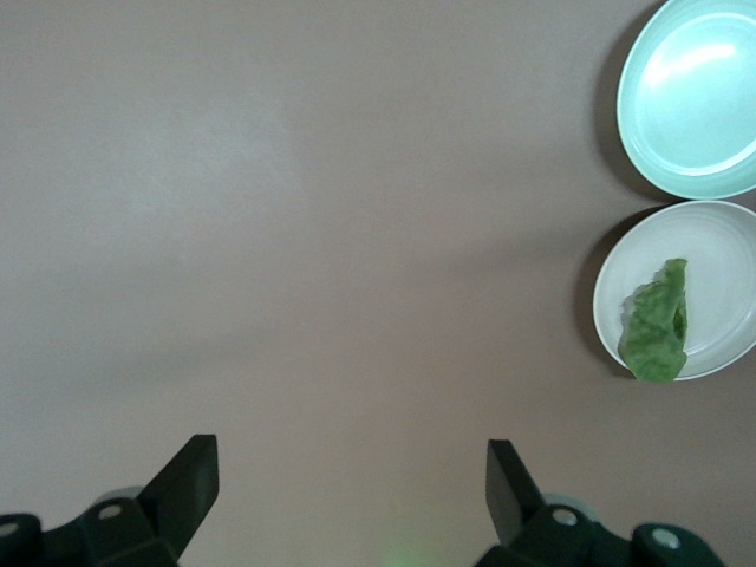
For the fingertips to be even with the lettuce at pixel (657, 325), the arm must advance 12.2 in.
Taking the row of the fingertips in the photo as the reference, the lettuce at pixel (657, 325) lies above it.
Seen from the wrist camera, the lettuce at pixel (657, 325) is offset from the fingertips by 11.7 in right.
